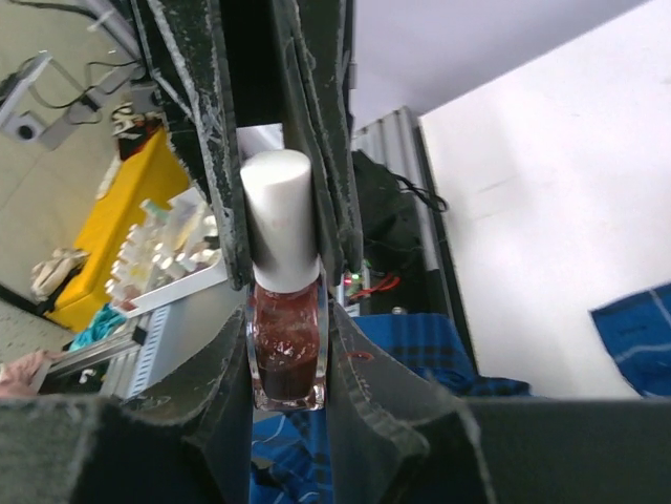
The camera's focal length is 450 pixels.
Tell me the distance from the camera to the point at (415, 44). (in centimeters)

Seen from the camera, the point at (415, 44) lies at a depth of 67.6 cm.

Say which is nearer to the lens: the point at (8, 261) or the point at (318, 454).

Of the point at (8, 261) and the point at (318, 454), the one in front from the camera's view is the point at (318, 454).

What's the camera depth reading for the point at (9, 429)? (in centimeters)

From where the picture was taken, the point at (9, 429) is about 3.0 cm away.

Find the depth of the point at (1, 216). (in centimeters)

The distance between the lens and the point at (1, 216) is 214.7 cm.

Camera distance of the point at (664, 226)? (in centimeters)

The camera depth at the point at (664, 226) is 40.4 cm.

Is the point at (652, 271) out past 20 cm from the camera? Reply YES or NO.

YES.

